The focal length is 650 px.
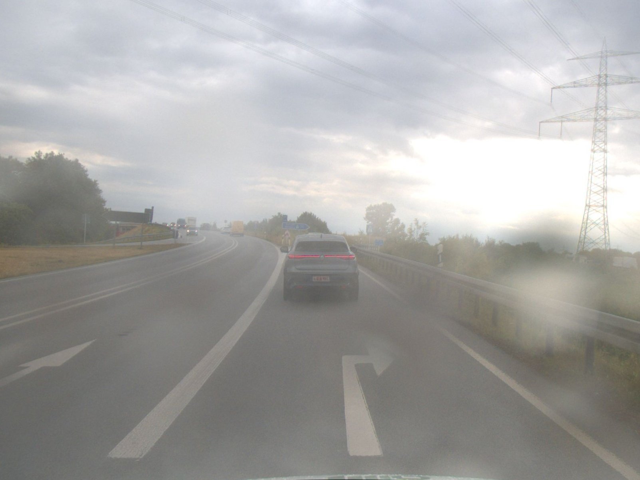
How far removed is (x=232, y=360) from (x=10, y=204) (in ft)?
235

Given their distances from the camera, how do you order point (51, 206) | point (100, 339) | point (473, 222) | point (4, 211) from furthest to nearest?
point (51, 206) → point (4, 211) → point (473, 222) → point (100, 339)

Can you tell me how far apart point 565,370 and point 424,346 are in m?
2.15

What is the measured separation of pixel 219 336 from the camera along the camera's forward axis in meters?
9.68

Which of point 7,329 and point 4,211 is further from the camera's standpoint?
point 4,211

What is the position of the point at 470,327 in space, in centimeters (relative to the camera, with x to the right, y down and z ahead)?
(254, 140, 1080)

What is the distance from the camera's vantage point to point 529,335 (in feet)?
34.4

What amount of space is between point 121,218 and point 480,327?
42370 mm

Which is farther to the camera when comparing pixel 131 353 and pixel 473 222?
pixel 473 222

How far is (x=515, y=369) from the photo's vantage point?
7319 mm

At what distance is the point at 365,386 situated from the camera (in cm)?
658

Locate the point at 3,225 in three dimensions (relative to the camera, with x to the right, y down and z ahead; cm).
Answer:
(-3328, -144, 6938)

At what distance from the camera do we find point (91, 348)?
28.5 ft

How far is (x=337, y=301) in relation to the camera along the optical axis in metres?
13.9

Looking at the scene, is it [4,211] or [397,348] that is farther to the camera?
[4,211]

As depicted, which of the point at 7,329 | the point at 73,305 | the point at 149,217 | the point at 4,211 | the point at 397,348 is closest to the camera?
the point at 397,348

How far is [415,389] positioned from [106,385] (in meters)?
3.09

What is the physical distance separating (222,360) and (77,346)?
235 centimetres

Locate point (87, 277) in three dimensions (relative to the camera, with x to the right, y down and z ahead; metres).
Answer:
(-7.69, 1.17, 21.70)

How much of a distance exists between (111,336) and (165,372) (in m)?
2.69

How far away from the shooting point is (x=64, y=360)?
8.03 meters

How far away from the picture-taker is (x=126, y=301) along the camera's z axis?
48.0 feet

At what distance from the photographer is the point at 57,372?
24.0 feet
